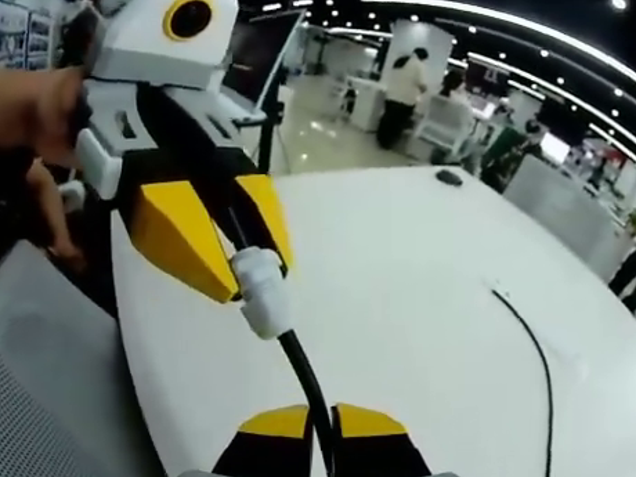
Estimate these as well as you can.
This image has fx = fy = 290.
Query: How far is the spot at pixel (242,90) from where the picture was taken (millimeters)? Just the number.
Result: 603
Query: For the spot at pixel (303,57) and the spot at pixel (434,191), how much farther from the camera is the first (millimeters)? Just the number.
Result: 4367
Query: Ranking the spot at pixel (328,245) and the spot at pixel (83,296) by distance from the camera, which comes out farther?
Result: spot at pixel (328,245)
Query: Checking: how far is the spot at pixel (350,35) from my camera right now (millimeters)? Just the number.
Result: 5062
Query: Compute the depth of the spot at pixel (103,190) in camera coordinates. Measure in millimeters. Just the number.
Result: 87
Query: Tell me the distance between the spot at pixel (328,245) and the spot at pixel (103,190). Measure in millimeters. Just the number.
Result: 422
